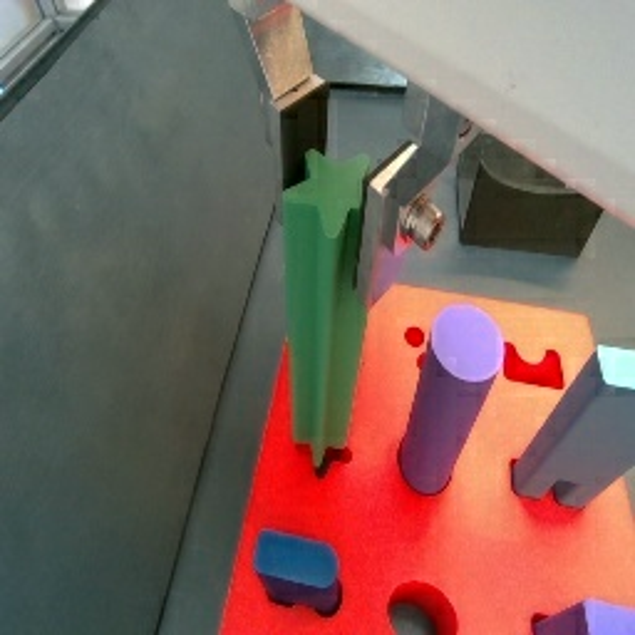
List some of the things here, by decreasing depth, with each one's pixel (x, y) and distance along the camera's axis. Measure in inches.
- red board: [477, 554]; 8.9 in
- gray arch-shaped block: [586, 442]; 7.5 in
- blue oval block: [293, 569]; 7.1 in
- purple cylinder: [465, 348]; 6.8 in

